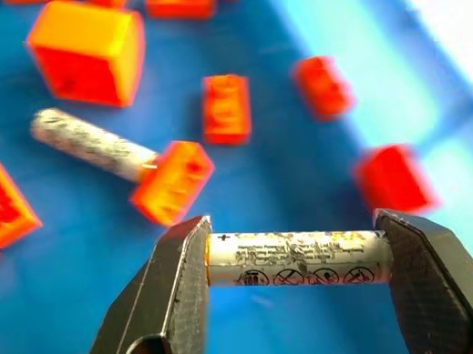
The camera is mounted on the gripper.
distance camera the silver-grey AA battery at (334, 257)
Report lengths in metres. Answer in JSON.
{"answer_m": 0.091}

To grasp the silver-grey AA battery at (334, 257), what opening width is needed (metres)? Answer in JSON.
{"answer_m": 0.013}

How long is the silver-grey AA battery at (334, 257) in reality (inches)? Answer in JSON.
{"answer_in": 1.9}

